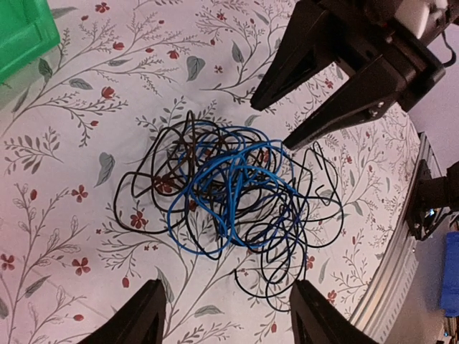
[INFO] the green bin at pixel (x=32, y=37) forward distance from tips along the approach axis: 10 centimetres.
[INFO] Up/down to aim the fingers at the green bin (camera frame): Up.
[INFO] the green bin lateral displacement from the gripper axis: 15 centimetres to the left.
